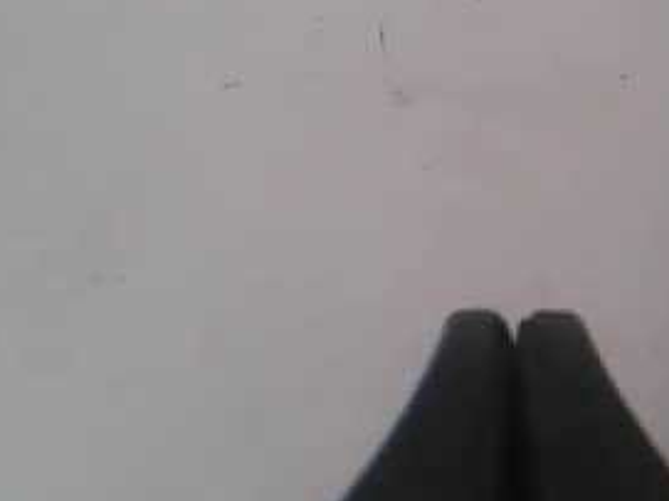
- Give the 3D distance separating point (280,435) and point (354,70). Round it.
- Roughly 8 centimetres
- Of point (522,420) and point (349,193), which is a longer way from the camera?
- Point (349,193)
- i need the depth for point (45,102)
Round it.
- Roughly 25 centimetres
